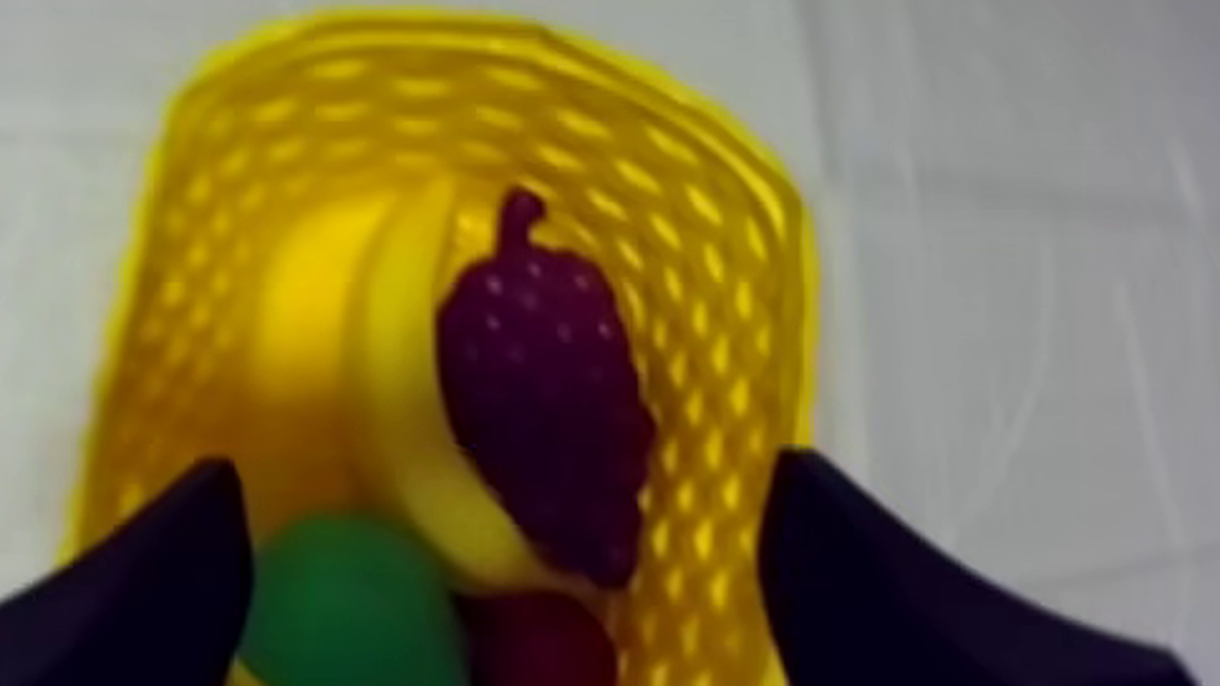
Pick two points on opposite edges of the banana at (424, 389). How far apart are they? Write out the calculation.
True size ≈ 11.9 cm
Edge pixels: (383, 224), (474, 586)
Apparent size = √((474 - 383)² + (586 - 224)²) = 373 px
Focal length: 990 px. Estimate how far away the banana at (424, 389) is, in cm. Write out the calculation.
Distance = focal length · true size / apparent size = 990 · 11.9 / 373 = 31.6 cm
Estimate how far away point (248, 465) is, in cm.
30.2
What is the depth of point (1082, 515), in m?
0.375
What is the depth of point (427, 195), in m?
0.315
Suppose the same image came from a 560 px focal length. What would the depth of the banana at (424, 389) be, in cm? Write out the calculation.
Distance = focal length · true size / apparent size = 560 · 11.9 / 373 = 17.9 cm
